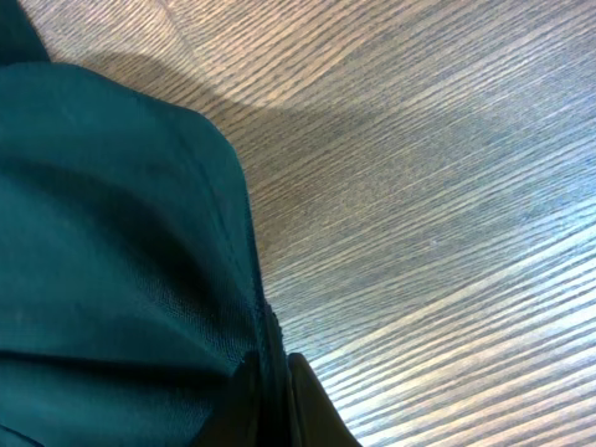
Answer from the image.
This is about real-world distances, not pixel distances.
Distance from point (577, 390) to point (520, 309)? roughly 0.047 m
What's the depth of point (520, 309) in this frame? roughly 0.191 m
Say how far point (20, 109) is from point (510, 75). roughly 0.244 m
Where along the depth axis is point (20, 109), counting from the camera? roughly 0.210 m
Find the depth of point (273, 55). roughly 0.188 m
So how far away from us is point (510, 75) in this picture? roughly 0.176 m
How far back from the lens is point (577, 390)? roughly 0.193 m
